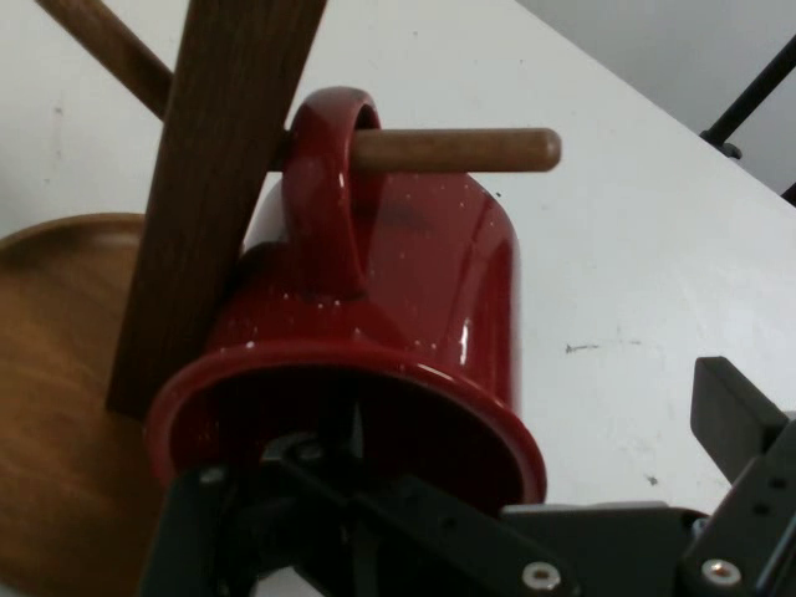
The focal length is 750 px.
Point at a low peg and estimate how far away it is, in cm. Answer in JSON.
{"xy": [454, 152], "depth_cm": 16.1}
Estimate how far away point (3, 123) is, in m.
0.32
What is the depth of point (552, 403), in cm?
35.9
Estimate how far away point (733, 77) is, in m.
0.91
